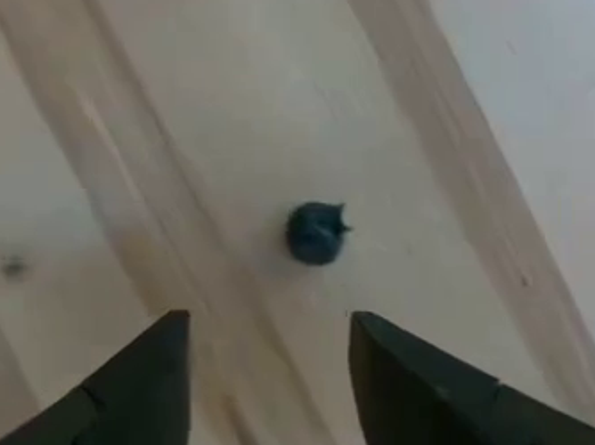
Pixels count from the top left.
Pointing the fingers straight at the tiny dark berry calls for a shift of 0.4 inches to the right and 0.2 inches up.
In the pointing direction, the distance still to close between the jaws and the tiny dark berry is 1.7 inches.
